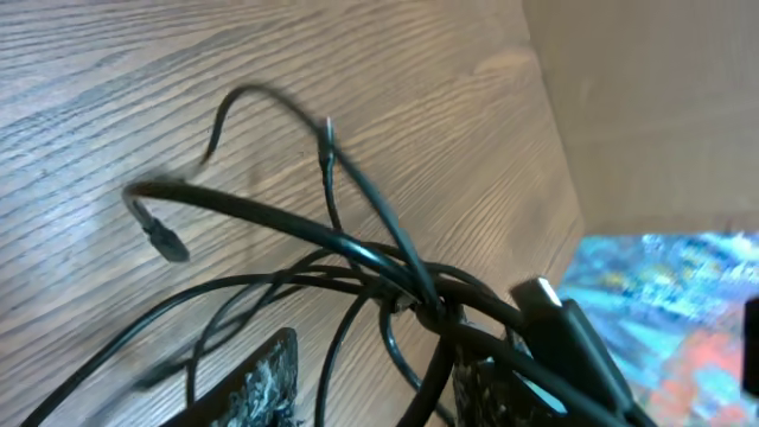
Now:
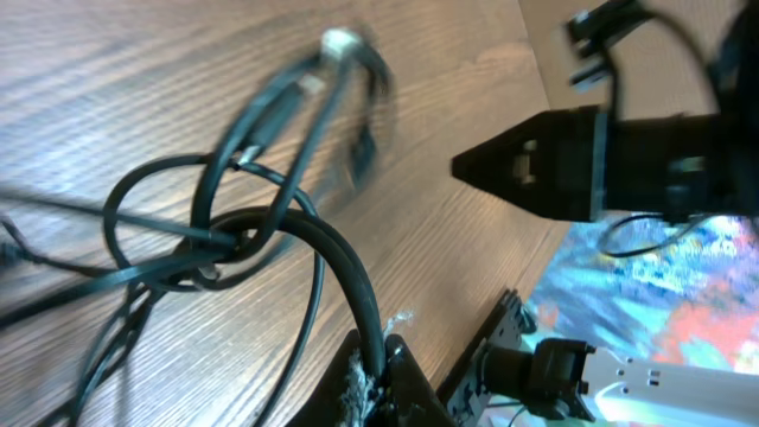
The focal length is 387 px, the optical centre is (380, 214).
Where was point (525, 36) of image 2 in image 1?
[528, 38]
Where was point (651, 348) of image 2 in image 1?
[661, 374]
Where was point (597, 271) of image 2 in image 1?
[603, 292]
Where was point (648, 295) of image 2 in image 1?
[658, 320]
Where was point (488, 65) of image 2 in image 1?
[486, 76]
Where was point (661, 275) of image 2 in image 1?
[674, 300]
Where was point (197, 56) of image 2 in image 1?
[100, 93]
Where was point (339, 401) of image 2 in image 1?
on the gripper
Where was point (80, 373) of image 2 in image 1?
out of view
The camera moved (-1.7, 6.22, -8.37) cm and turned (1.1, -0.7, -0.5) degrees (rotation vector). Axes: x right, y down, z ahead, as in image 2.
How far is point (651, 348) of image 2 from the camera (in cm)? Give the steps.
In image 1: (661, 374)
Lens distortion: small
Corrected for the turn = (661, 374) rotated by (-1.1, 0.7, 0.5) degrees = (669, 387)
Parallax in y = 387 − 348 = 39 px
Pixels from centre = 387 − 214 = 173 px
Depth = (focal length × move down − pixels from centre × move ahead) / parallax = (387 × 6.22 − 173 × (-8.37)) / 39 = (2407.14 − (-1448.01)) / 39 = 3855.15 / 39 = 98.9 cm
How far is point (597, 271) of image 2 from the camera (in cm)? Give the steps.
In image 1: (603, 292)
Lens distortion: small
Corrected for the turn = (603, 292) rotated by (-1.1, 0.7, 0.5) degrees = (610, 302)
Parallax in y = 302 − 271 = 31 px
Pixels from centre = 302 − 214 = 88 px
Depth = (focal length × move down − pixels from centre × move ahead) / parallax = (387 × 6.22 − 88 × (-8.37)) / 31 = (2407.14 − (-736.56)) / 31 = 3143.7 / 31 = 101.4 cm
